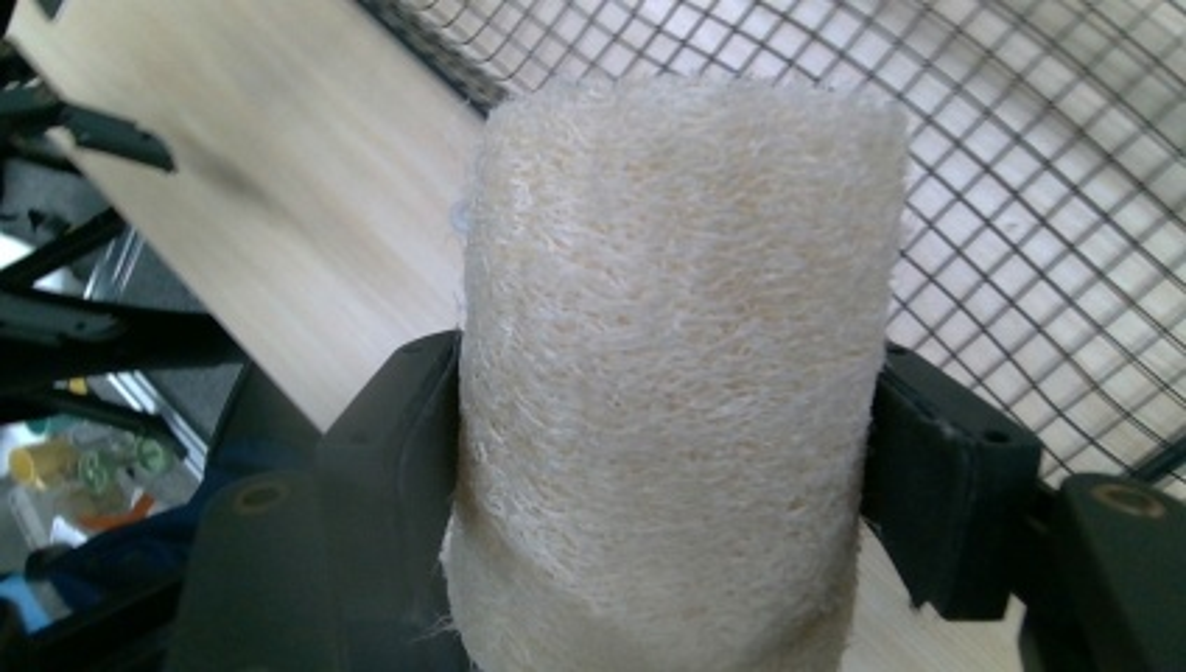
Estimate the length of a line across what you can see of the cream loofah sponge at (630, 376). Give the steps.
Actual span: about 5.3 cm
Endpoints: (460, 365), (870, 393)
Apparent span = sqrt((870 - 460)^2 + (393 - 365)^2) = 411 px
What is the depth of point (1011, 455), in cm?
6.6
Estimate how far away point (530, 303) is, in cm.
7.0
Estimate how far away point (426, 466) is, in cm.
7.7
